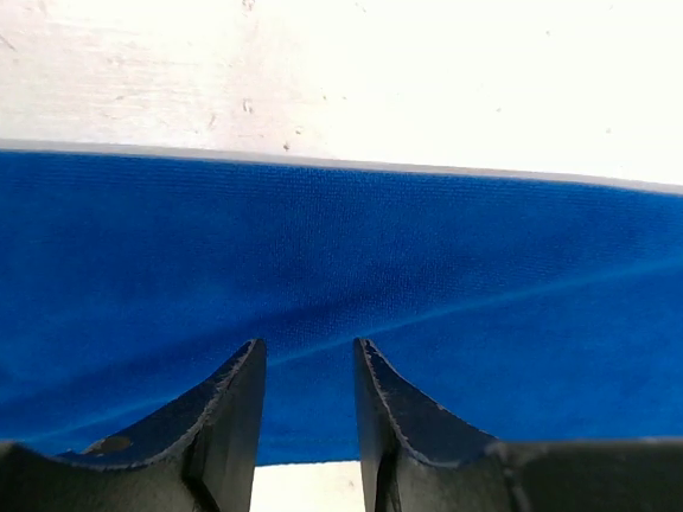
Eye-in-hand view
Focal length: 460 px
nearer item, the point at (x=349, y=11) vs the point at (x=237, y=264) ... The point at (x=349, y=11)
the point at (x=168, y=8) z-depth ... 14cm
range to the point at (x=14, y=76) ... 14cm
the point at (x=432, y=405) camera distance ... 9cm
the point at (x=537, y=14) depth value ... 15cm
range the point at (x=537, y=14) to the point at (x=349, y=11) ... 6cm
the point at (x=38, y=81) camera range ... 14cm
